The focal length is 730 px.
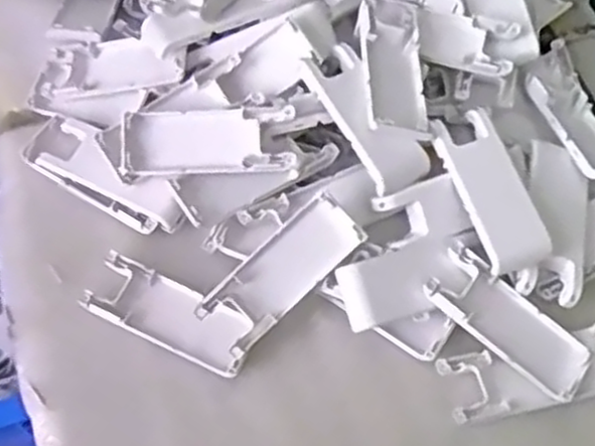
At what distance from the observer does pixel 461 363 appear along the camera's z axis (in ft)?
1.416

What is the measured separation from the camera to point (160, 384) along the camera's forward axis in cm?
42.3

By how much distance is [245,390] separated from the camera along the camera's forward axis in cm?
42.2

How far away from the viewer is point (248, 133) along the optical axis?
0.452 m

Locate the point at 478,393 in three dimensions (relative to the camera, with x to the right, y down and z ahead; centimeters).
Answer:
(10.4, 9.8, 42.6)

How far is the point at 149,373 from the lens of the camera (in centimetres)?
42.5

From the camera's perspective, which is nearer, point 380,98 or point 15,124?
point 380,98

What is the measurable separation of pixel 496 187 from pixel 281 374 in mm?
168

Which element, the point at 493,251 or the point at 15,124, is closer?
the point at 493,251

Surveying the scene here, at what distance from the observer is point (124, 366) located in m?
0.424

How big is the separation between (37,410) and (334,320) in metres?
0.178

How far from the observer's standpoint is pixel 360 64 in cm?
46.5

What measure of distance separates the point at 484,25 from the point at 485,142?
9.6 cm

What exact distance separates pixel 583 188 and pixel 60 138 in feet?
1.105

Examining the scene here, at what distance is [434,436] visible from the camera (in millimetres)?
409

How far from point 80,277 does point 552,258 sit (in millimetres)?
289

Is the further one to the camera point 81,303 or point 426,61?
point 426,61

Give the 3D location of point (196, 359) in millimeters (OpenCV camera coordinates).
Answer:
(-60, 82, 435)

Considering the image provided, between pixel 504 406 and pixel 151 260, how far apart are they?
22.6 centimetres

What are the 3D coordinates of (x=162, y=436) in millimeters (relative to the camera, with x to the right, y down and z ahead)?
(-76, 120, 409)

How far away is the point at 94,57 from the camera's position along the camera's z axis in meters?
0.499
